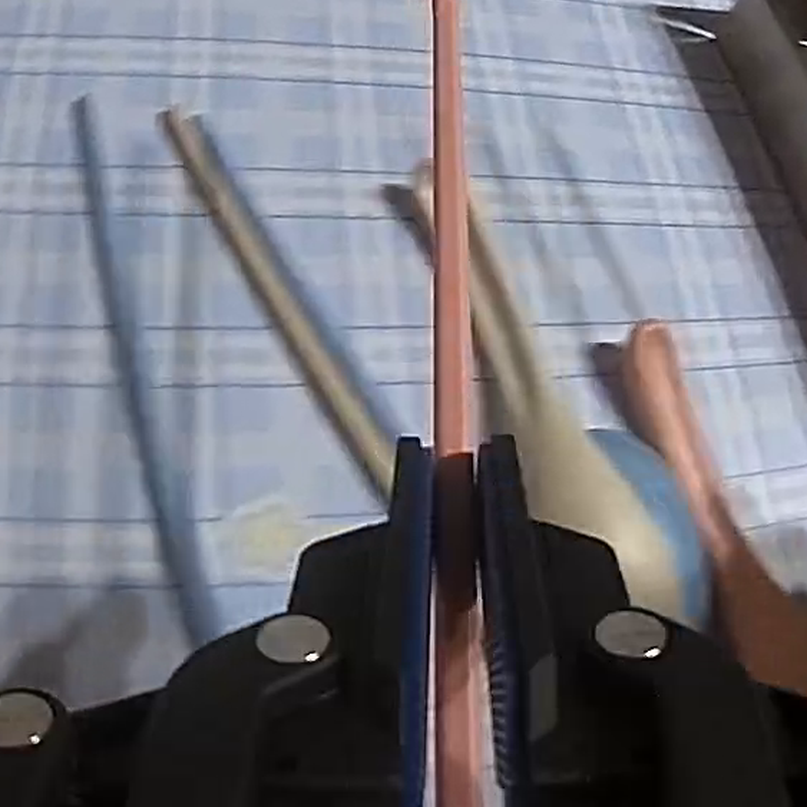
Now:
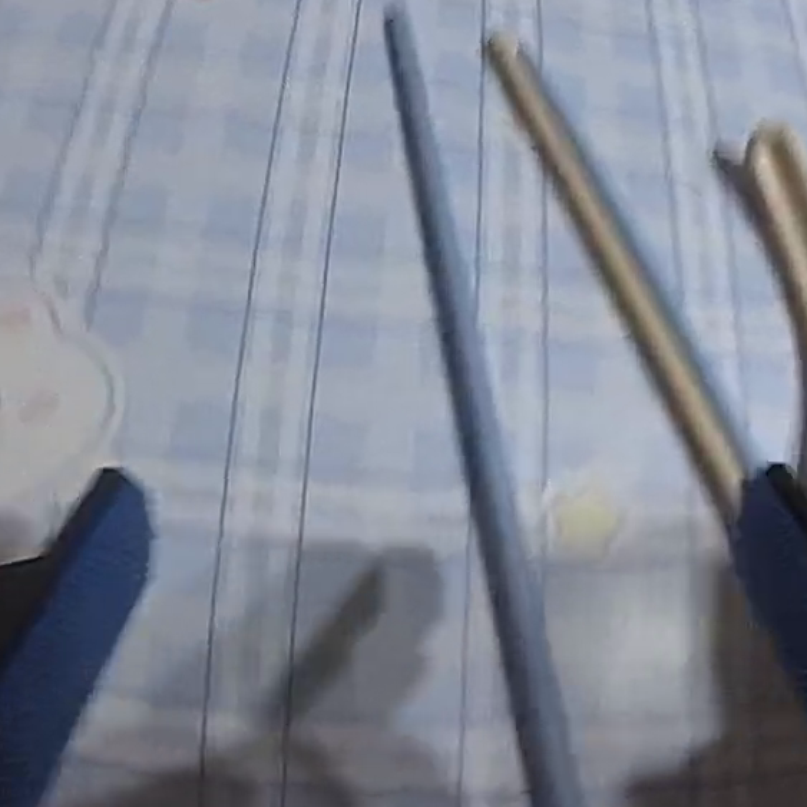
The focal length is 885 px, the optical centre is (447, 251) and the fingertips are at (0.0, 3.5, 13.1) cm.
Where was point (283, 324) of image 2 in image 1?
out of view
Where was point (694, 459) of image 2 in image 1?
[368, 480]
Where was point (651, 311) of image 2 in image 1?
[315, 347]
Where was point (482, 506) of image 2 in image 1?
[167, 540]
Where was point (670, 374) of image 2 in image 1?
[337, 404]
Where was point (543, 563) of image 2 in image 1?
[226, 585]
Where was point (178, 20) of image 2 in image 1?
out of view
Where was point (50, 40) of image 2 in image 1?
out of view
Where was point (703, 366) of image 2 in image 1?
[368, 392]
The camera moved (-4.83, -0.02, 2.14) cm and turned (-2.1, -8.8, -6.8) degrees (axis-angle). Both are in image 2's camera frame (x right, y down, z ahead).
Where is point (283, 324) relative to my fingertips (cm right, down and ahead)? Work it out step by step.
Same point in image 1: out of view, so can't triangulate
Depth ≈ 19.0 cm
Right of the camera = (x - centre x) * depth / focal length = (283 - 447) * 19.0 / 885 = -3.5 cm
Down from the camera = (y - centre y) * depth / focal length = (324 - 251) * 19.0 / 885 = 1.6 cm
From the fingertips = (right, down, depth) - fingertips = (-3.5, 1.6, 19.0) - (0.0, 3.5, 13.1) = (-3.5, -1.9, 5.9) cm
Would the fingertips close on that exact spot? no
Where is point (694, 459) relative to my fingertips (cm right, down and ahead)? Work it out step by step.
Same point in image 1: (368, 480)
Lens distortion: small
With the camera's turn undone = (368, 480) rotated by (2.1, 8.8, 6.8) degrees = (480, 442)
Shift in x = 480 - 694 = -214 px
Pixels from centre = 480 - 447 = 33 px
Depth = (focal length * move right - pixels from centre * move ahead) / shift = (885 * (-4.83) - 33 * 2.14) / (-214) = (-4274.55 - 70.62) / (-214) = -4345.17 / (-214) = 20.3 cm
Right of the camera ≈ 5.9 cm
Down from the camera ≈ 5.0 cm
From the fingertips = (right, down, depth) - fingertips = (5.9, 5.0, 20.3) - (0.0, 3.5, 13.1) = (5.9, 1.5, 7.2) cm
Would the fingertips close on that exact spot? no
